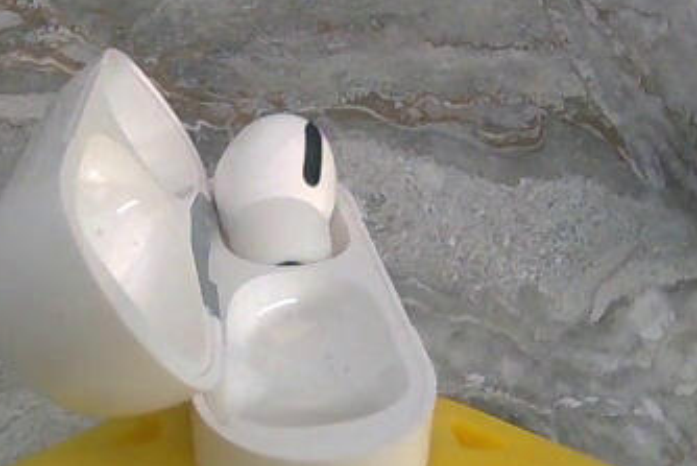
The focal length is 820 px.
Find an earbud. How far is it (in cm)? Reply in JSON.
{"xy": [280, 189], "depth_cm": 9.1}
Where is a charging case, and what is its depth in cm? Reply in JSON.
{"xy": [316, 404], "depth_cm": 6.8}
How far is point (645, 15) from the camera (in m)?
0.410
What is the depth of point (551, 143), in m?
0.329
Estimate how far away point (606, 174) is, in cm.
32.8
